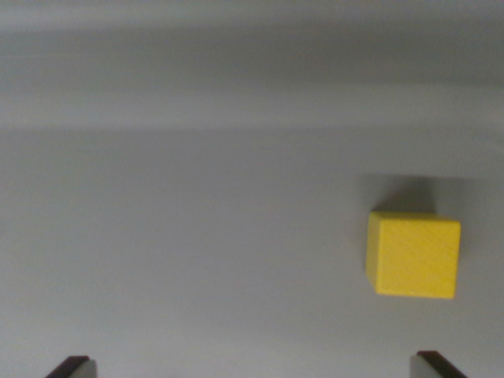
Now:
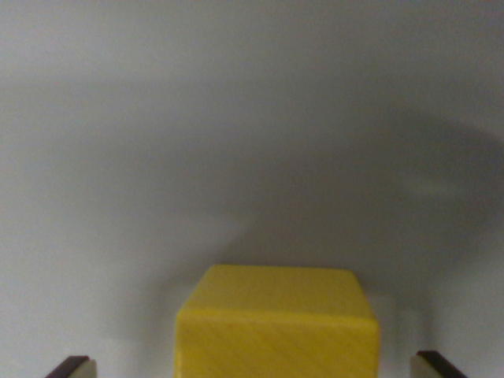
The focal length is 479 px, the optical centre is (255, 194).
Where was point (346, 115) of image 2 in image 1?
[433, 141]
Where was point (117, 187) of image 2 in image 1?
[327, 174]
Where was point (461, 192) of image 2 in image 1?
[483, 175]
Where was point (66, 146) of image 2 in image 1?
[305, 155]
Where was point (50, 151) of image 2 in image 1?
[298, 158]
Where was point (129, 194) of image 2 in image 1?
[333, 177]
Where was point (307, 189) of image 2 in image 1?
[414, 174]
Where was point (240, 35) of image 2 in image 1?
[386, 106]
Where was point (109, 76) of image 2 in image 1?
[326, 125]
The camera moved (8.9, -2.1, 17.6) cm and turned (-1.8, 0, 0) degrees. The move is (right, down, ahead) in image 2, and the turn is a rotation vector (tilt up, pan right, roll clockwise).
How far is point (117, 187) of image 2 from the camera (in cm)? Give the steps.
Same point in image 1: (327, 174)
Lens distortion: small
Without the rotation = (327, 174) rotated by (1.8, 0, 0) degrees = (327, 159)
Parallax in x = 327 − 117 = 210 px
Pixels from centre = 327 − 255 = 72 px
Depth = (focal length × move right − pixels from centre × move ahead) / parallax = (479 × 8.9 − 72 × 17.6) / 210 = (4263.1 − 1267.2) / 210 = 2995.9 / 210 = 14.3 cm
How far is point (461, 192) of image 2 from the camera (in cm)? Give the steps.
Same point in image 1: (483, 175)
Lens distortion: small
Without the rotation = (483, 175) rotated by (1.8, 0, 0) degrees = (483, 160)
Parallax in y = 160 − 192 = -32 px
Pixels from centre = 160 − 194 = -34 px
Depth = (focal length × move down − pixels from centre × move ahead) / parallax = (479 × (-2.1) − (-34) × 17.6) / (-32) = (-1005.9 − (-598.4)) / (-32) = -407.5 / (-32) = 12.7 cm
